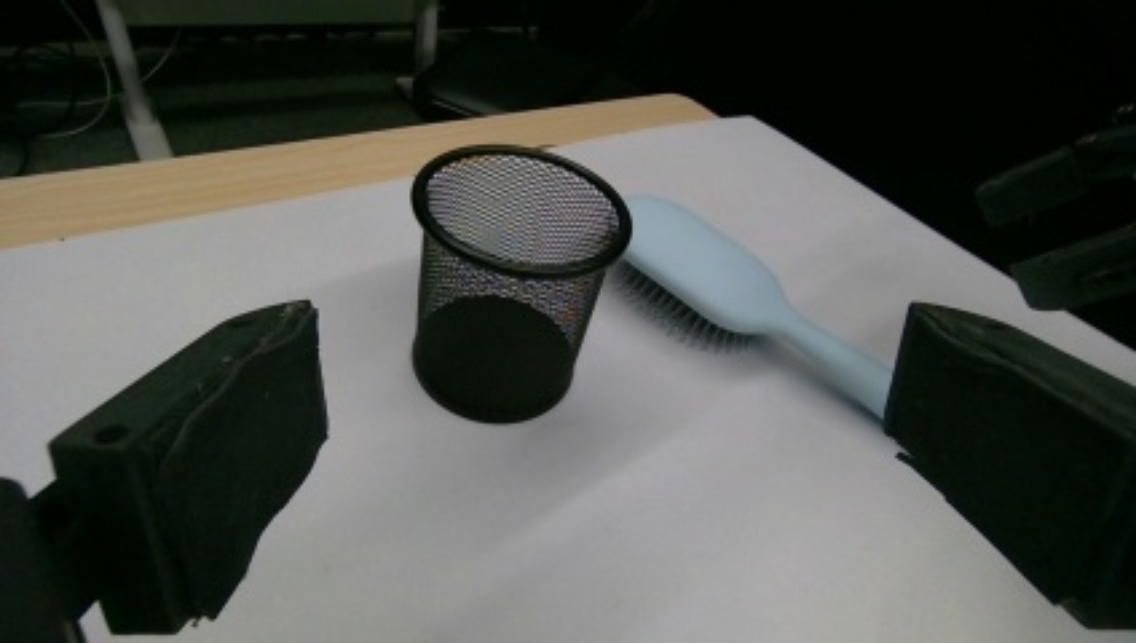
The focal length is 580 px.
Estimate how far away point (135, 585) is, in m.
0.061
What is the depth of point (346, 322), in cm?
29.9
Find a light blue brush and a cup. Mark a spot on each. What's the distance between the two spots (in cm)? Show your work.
Light blue brush: pixel (708, 288), depth ≈ 32.2 cm
Cup: pixel (523, 218), depth ≈ 28.8 cm
Difference across the image ≈ 10.5 cm
Depth difference = 32.2 − 28.8 = 3.4 cm
Straight-line distance = √(difference across the image² + depth difference²) = √(10.5² + 3.4²) = 11.0 cm
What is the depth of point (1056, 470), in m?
0.066
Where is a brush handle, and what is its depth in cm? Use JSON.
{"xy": [858, 373], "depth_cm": 31.5}
